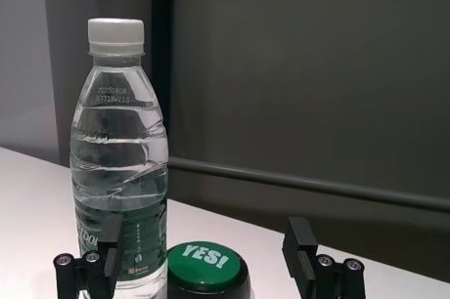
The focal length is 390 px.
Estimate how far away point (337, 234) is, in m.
0.890
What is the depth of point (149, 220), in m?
0.248
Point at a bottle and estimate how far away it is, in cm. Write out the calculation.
Position in the image: (119, 144)
Edges: (70, 165), (166, 166)
Size in pixels = sqrt((166 - 70)^2 + (166 - 165)^2) = 96 px
True size ≈ 5.9 cm
Distance = focal length * true size / size in pixels = 390 * 5.9 / 96 = 24.0 cm
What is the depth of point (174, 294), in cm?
31.5
